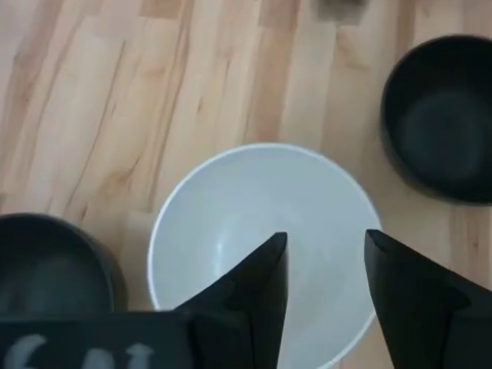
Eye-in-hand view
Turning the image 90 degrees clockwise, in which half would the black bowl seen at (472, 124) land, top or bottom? bottom
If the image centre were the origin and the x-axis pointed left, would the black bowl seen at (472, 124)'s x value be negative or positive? negative
